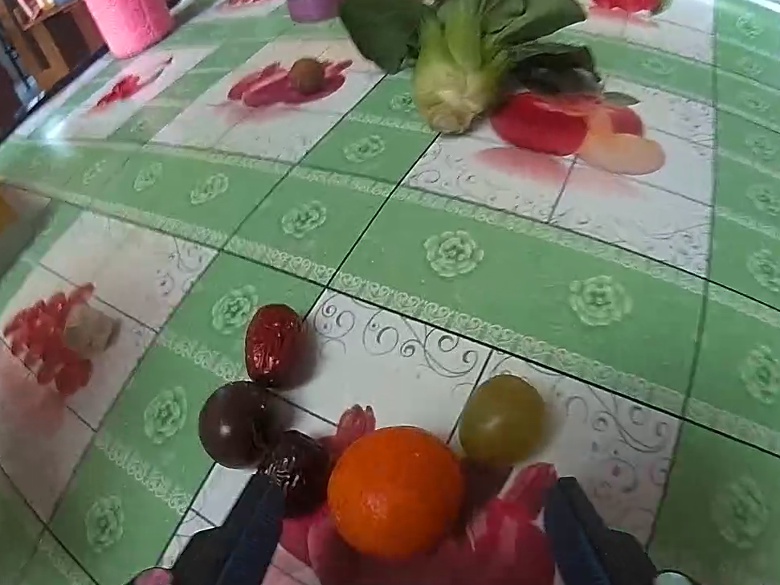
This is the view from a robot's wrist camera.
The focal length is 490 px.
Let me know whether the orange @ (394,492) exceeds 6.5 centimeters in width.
No.
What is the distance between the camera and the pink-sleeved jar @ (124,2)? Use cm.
Approx. 34.0 centimeters.
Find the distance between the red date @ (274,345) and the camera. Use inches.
Approx. 6.1 inches.
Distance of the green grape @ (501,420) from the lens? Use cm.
Approx. 12.9 centimeters.
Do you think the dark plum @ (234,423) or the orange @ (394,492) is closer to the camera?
The orange.
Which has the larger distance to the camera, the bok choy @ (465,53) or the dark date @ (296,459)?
The bok choy.
